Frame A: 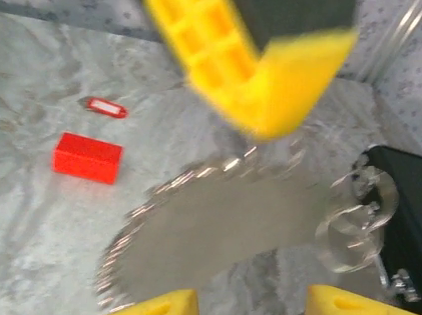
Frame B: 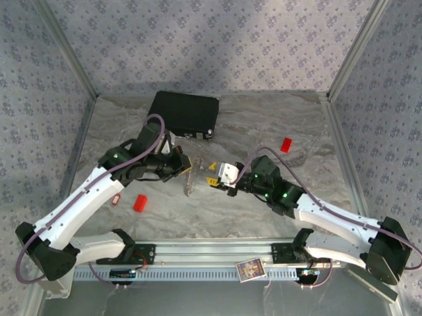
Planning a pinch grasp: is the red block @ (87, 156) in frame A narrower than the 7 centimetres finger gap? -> yes
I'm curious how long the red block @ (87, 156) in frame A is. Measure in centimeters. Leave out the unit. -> 6
